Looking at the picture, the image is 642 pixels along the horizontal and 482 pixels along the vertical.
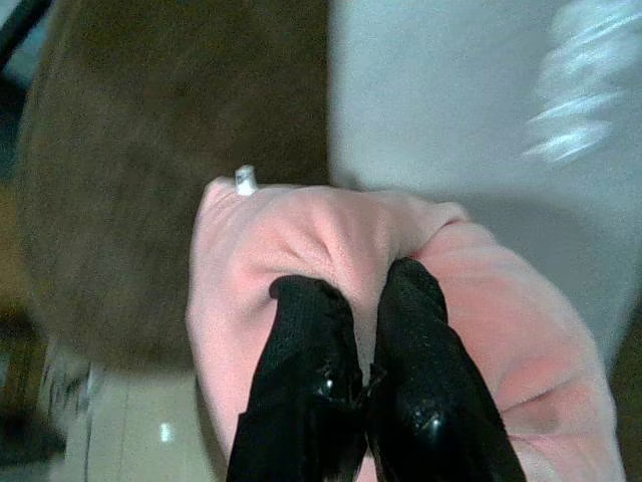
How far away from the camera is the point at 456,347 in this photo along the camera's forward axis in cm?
6.6

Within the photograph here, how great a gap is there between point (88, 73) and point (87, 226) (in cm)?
16.9

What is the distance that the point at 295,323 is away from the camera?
0.070m

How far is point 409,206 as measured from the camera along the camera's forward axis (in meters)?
0.122

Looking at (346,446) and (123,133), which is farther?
(123,133)

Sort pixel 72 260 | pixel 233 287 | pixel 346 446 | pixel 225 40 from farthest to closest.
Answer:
pixel 72 260 → pixel 225 40 → pixel 233 287 → pixel 346 446

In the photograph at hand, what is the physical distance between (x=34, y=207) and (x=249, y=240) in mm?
477

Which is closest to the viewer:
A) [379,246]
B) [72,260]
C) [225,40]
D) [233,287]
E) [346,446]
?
[346,446]

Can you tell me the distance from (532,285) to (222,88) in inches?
15.53

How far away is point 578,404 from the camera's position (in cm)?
10.6

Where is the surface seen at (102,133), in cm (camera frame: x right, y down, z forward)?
(-25.0, -12.0, 46.0)

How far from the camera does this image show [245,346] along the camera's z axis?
0.109 metres

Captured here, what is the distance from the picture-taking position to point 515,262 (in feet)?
0.407

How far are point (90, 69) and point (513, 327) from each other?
0.492 m

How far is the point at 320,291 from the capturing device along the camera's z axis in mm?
76

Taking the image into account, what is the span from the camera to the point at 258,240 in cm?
10.5

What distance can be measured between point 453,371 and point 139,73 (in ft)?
1.543

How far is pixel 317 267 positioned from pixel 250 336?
0.036 m

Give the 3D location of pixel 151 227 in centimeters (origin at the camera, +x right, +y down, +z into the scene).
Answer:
(-21.1, -1.4, 50.3)

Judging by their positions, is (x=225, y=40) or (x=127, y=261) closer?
(x=225, y=40)

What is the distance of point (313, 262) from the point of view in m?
0.085

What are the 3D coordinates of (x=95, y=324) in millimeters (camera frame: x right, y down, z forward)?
(-273, 103, 488)

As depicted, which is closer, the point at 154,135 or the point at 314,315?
the point at 314,315
